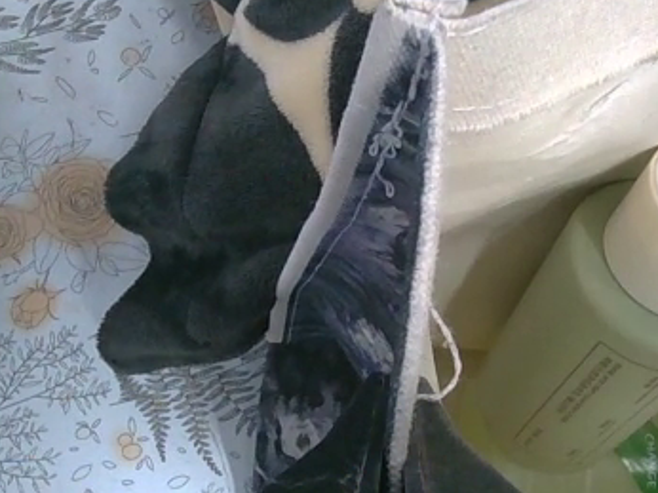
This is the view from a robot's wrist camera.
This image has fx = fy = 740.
Q1. Camera-to-point (404, 84) range?
A1. About 109 millimetres.

Q2. between point (31, 170) and point (573, 292) which is further from camera
A2. Point (31, 170).

Q3. How far does the camera sit from point (556, 122)?
A3. About 143 millimetres.

Q4. Which is farther away in this picture, point (8, 164) or point (468, 189)?
A4. Point (8, 164).

Q5. Tell me the distance between the camera and point (141, 44).
A5. About 392 millimetres.

